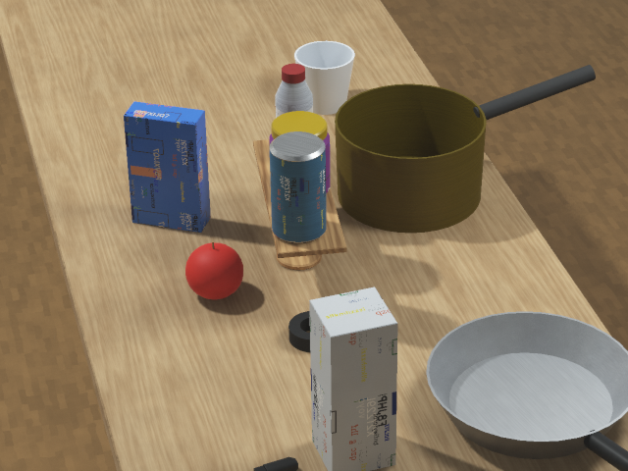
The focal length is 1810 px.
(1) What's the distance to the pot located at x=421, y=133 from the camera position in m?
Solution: around 2.51 meters
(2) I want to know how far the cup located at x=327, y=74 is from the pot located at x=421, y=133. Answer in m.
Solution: around 0.18 meters
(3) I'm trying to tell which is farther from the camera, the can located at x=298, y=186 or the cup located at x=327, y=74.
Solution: the cup
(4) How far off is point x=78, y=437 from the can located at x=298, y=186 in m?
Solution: around 1.43 meters
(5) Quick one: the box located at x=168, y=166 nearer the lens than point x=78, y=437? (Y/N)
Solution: Y
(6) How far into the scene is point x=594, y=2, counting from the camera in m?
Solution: around 4.92 meters
